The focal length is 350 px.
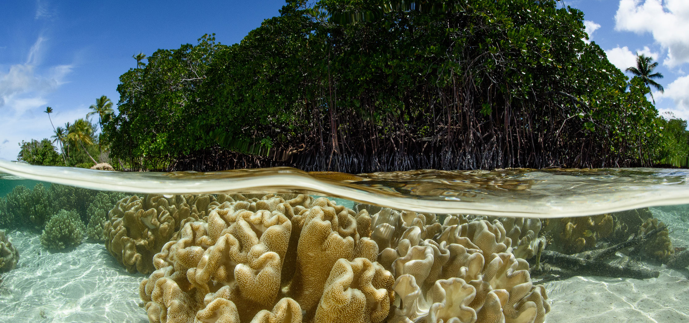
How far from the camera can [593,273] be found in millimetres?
3778

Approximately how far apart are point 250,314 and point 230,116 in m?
11.1

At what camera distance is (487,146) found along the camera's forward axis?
10919 millimetres

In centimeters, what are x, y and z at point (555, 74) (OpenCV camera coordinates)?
(637, -264, 1044)

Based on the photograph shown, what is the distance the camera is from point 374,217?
366 centimetres

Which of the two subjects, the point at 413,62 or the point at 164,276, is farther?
the point at 413,62

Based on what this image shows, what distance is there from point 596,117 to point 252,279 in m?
11.0

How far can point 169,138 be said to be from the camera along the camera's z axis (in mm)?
14215

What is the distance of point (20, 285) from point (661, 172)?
31.0ft

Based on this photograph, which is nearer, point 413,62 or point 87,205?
point 87,205

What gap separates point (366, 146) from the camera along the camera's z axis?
1316cm

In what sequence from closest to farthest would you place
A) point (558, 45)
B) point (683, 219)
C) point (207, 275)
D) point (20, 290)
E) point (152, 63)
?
point (207, 275), point (20, 290), point (683, 219), point (558, 45), point (152, 63)

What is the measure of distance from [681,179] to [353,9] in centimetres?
947

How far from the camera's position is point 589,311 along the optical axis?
11.4 feet

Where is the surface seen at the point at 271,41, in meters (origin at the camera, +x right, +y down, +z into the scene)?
(-2.70, -4.43, 13.03)

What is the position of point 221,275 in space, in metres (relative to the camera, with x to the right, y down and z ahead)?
(-0.91, 0.84, 2.57)

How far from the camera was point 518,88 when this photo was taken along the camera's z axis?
10.2 metres

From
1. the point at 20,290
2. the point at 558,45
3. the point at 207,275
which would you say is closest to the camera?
the point at 207,275

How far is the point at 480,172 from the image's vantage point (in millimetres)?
8333

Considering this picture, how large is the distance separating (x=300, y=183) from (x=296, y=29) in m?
9.38

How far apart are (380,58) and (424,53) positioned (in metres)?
1.34

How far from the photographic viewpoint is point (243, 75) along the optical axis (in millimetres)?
12867

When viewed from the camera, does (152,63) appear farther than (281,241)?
Yes
